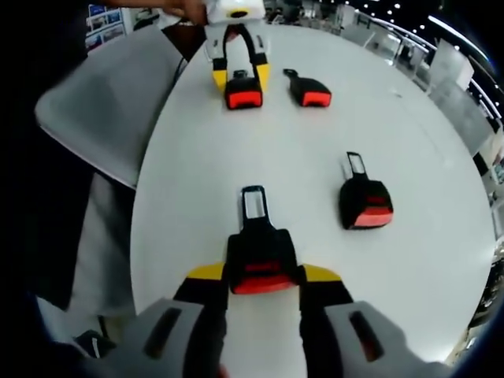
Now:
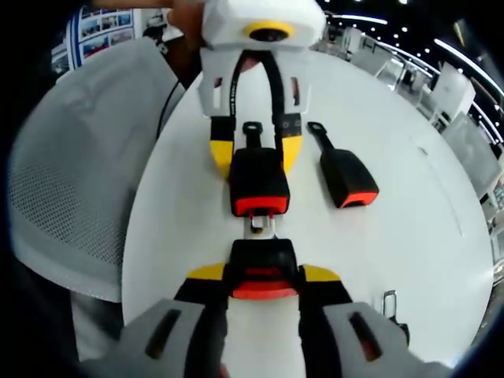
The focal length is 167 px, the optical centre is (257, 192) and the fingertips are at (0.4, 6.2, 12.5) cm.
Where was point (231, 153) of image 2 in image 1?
[225, 78]
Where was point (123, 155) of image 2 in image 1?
[140, 111]
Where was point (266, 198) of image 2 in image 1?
[247, 95]
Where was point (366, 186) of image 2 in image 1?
[320, 90]
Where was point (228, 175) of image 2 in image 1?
[224, 92]
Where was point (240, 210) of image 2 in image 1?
[232, 105]
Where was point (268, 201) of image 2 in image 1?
[249, 95]
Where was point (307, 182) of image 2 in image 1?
[281, 99]
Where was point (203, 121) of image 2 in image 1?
[208, 65]
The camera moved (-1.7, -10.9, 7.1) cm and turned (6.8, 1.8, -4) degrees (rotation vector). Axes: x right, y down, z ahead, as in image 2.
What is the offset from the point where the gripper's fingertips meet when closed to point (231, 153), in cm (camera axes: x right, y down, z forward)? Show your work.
Match in image 1: (225, 78)
Lens distortion: too large to triangulate
Depth by eye ≈ 15.0 cm
Right of the camera = (x - centre x) · depth / focal length = (231 - 257) · 15.0 / 167 = -2.3 cm
Down from the camera = (y - centre y) · depth / focal length = (153 - 192) · 15.0 / 167 = -3.5 cm
From the fingertips = (right, down, depth) - fingertips = (-2.3, -3.5, 15.0) - (0.4, 6.2, 12.5) = (-2.7, -9.7, 2.5) cm
Between the fingers? no
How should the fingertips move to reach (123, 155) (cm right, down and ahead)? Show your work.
Match in image 1: (140, 111)
Lens distortion: too large to triangulate
Depth by eye ≈ 17.6 cm
Right of the camera ≈ -19.1 cm
Down from the camera ≈ -5.2 cm
From the fingertips = (right, down, depth) - fingertips = (-19.1, -5.2, 17.6) - (0.4, 6.2, 12.5) = (-19.5, -11.4, 5.1) cm
Between the fingers? no
